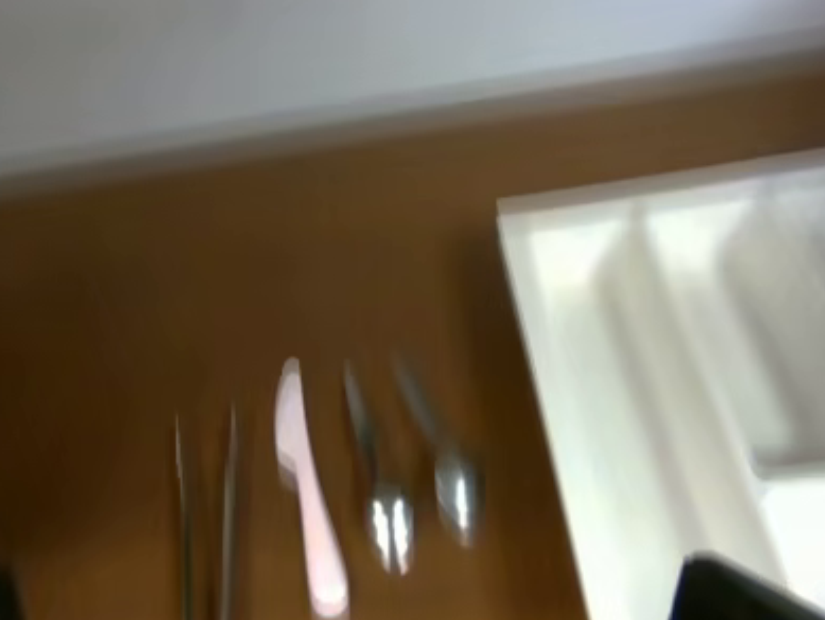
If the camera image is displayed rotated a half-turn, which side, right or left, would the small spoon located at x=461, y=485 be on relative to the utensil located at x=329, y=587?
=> left
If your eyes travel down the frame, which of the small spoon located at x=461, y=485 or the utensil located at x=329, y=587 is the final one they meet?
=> the utensil
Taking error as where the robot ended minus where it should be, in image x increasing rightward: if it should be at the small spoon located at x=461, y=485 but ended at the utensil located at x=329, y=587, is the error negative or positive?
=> negative
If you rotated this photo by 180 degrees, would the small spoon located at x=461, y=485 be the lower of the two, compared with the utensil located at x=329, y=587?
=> yes
